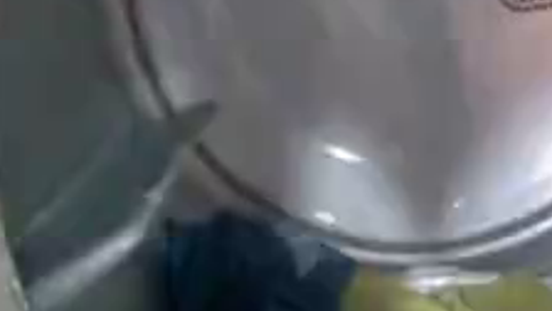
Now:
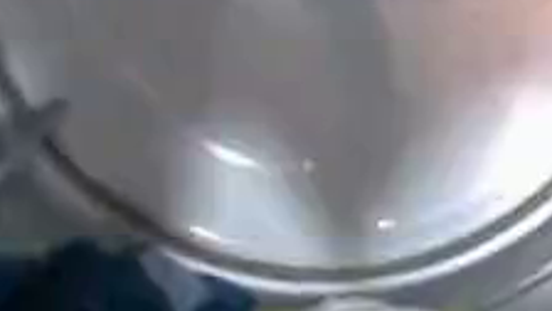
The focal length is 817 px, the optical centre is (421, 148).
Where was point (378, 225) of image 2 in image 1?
[454, 206]
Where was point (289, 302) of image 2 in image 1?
[384, 268]
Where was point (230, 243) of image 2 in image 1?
[337, 221]
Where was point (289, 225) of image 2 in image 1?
[382, 207]
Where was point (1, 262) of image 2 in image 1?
[176, 228]
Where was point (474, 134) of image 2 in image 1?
[533, 130]
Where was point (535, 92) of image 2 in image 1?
out of view
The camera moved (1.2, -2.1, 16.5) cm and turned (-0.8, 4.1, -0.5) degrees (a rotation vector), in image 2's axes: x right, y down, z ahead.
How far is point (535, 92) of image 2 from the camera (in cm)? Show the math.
Same point in image 1: out of view, so can't triangulate
Estimated depth: about 77.8 cm
